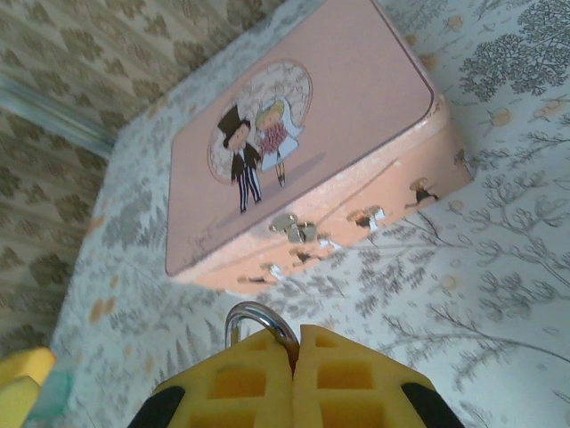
Of pixel (195,35) and pixel (216,264), which has the smaller depth? Reply in plain English.
Answer: pixel (216,264)
Of pixel (145,209) and pixel (179,360), which has the smaller depth? Reply in plain English.
Answer: pixel (179,360)
Of pixel (187,49) and pixel (266,226), which has the smaller depth? Reply in plain English.
Answer: pixel (266,226)
How far is pixel (102,265) from where the picture was taken? Answer in meters. Reply in plain English.
Answer: That's 0.585 m.
